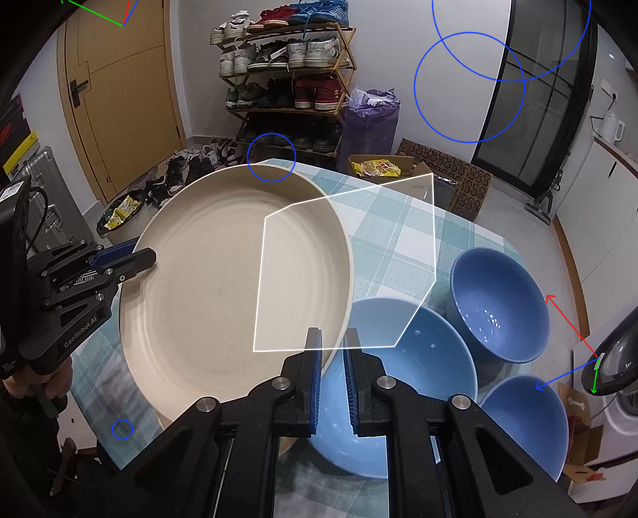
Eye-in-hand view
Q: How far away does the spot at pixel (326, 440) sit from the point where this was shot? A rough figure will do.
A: 17 cm
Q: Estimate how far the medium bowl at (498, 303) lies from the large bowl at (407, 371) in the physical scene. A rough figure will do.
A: 19 cm
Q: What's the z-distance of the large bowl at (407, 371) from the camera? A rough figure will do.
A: 26 cm
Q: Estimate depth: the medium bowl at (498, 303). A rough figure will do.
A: 31 cm
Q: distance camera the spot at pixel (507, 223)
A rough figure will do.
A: 124 cm
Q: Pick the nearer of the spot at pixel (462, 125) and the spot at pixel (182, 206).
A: the spot at pixel (182, 206)
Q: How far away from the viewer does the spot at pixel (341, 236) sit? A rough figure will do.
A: 15 cm
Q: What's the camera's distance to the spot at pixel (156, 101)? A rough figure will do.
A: 115 cm
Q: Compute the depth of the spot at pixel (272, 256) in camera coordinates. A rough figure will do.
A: 17 cm
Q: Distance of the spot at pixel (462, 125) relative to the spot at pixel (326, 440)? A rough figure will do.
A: 126 cm
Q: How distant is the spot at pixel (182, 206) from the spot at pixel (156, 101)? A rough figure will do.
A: 202 cm
